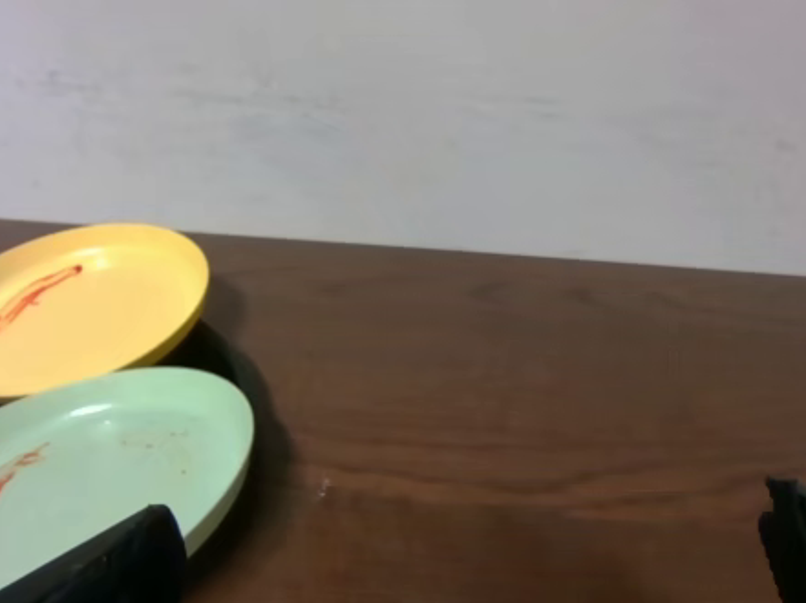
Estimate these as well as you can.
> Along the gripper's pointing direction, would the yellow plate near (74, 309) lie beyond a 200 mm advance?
yes
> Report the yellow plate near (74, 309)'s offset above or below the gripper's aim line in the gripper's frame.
down 94 mm
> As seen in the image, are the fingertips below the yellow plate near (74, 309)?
yes
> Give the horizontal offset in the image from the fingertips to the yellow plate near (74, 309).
left 278 mm
